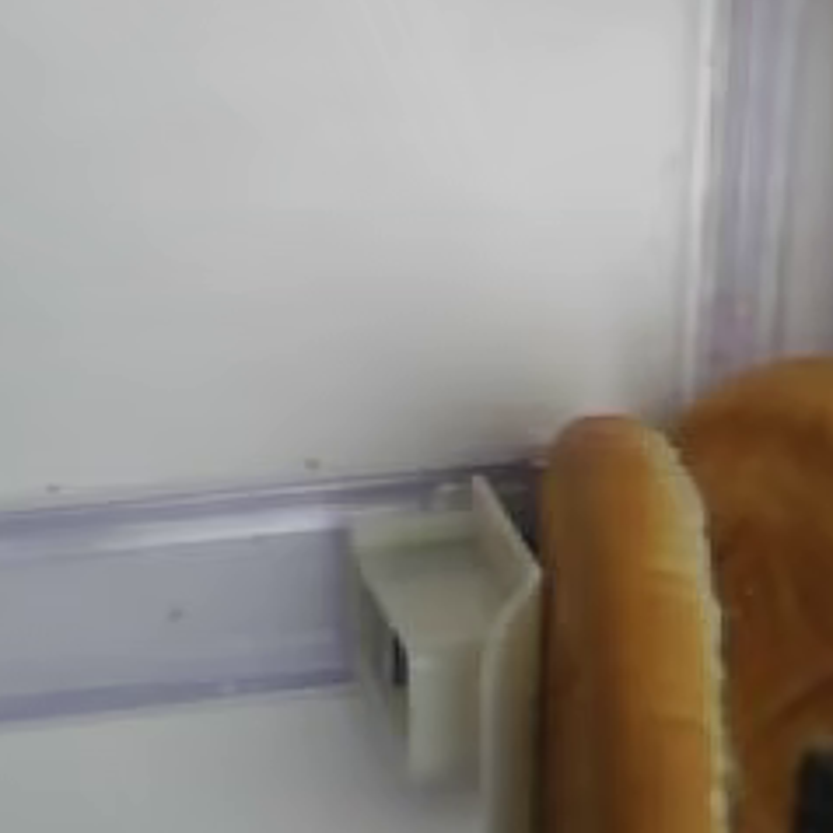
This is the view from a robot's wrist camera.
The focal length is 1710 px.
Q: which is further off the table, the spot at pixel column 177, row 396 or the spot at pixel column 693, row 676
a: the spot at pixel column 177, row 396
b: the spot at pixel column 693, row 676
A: b
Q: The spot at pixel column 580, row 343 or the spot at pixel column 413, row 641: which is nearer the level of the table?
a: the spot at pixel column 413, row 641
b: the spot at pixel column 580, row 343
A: b
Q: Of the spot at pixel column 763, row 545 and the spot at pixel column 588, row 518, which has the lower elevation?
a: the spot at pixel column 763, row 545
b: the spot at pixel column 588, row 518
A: a
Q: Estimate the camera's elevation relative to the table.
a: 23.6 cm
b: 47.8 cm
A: a
